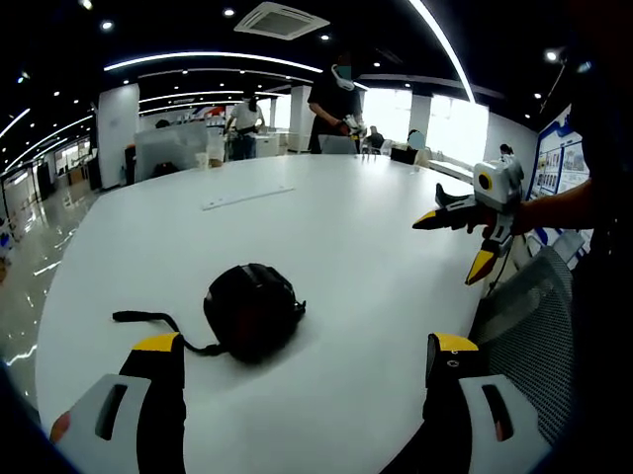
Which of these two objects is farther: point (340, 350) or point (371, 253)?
point (371, 253)

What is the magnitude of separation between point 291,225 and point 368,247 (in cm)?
16.6

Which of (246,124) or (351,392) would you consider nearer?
(351,392)

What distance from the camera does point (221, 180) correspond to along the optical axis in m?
0.716

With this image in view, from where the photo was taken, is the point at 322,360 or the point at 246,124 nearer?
the point at 322,360

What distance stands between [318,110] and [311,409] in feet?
5.643

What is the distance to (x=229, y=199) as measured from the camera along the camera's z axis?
54.4 cm

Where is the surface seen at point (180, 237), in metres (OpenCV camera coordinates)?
(-0.269, -0.006, 0.364)

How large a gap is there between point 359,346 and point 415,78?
591.7 centimetres

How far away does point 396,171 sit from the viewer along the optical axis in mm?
1179

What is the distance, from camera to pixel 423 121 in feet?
13.620

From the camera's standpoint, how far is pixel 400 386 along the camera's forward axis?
0.168 m

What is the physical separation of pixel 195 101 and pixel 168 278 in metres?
6.795

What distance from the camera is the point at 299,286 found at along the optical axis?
28.7cm

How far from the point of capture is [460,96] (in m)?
3.180

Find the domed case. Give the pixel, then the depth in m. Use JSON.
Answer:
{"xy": [253, 309], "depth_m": 0.161}

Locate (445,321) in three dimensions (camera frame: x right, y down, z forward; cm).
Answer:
(19.0, 11.6, 23.8)

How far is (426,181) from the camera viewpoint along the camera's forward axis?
106.6 centimetres
